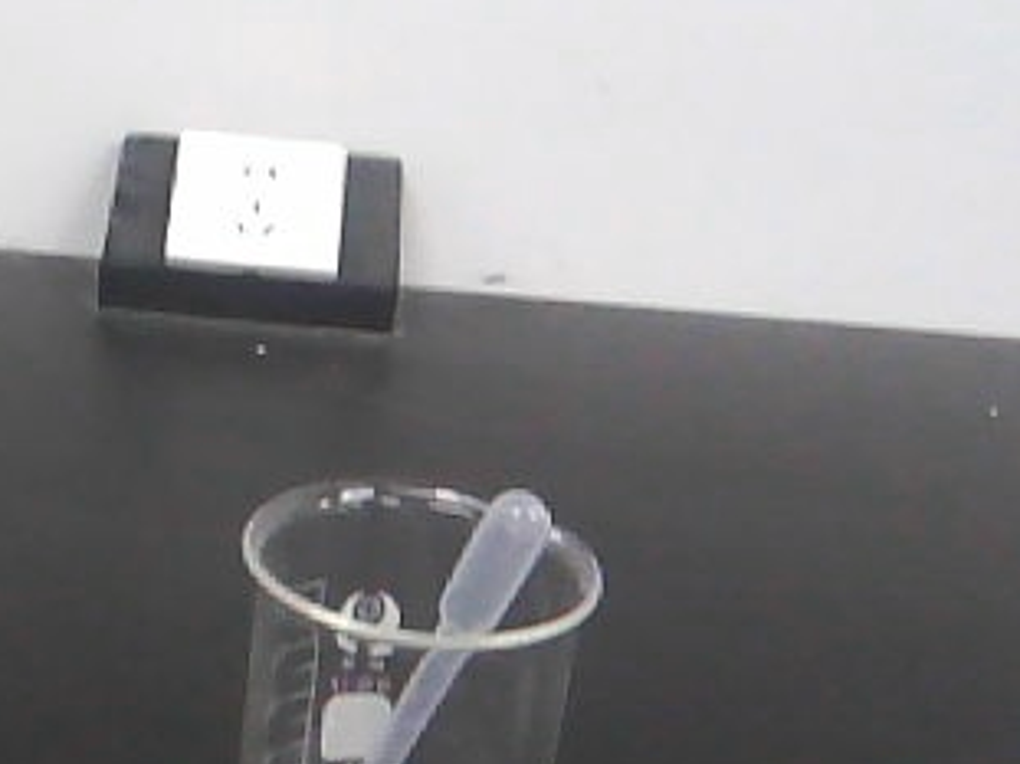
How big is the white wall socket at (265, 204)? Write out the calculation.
Real span ≈ 8.5 cm
Edges: (173, 195), (343, 212)
Apparent span = √((343 - 173)² + (212 - 195)²) = 171 px
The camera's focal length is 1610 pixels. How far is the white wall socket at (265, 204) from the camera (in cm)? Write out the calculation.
Distance = focal length · real span / apparent span = 1610 · 8.5 / 171 = 80.0 cm
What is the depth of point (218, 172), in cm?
81.3
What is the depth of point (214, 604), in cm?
51.7
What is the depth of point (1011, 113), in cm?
82.1
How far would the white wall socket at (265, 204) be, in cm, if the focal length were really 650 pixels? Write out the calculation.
Distance = focal length · real span / apparent span = 650 · 8.5 / 171 = 32.3 cm
